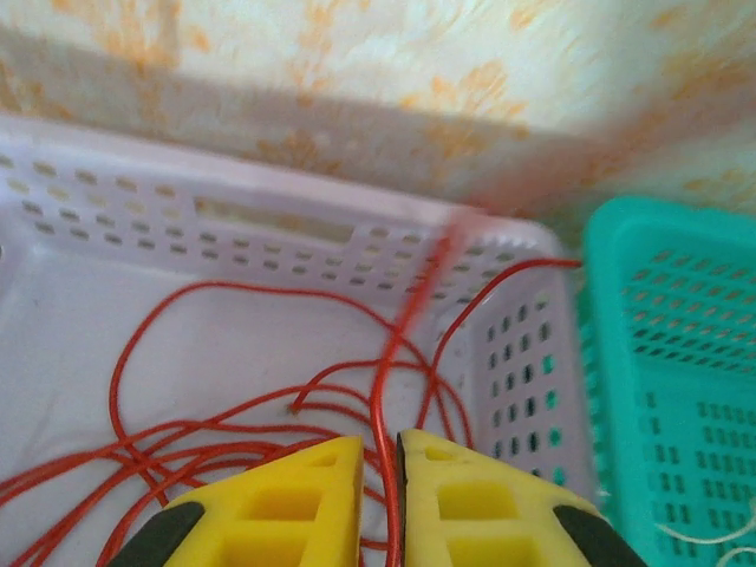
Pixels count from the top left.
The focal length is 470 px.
1. Estimate the camera's range to the white basket located at (113, 221). Report lengths in centimetres. Number only.
20.5
2. Where does the white basket located at (113, 221) sit, left or right, with respect to the gripper?
left
3. Left/right offset of the teal basket located at (667, 300) with respect to the end effector? Report lengths in centimetres.
right: 14.6
4. How far does the hand need to go straight ahead to be even with the teal basket located at (667, 300)? Report lengths in centimetres. Number only.
13.9
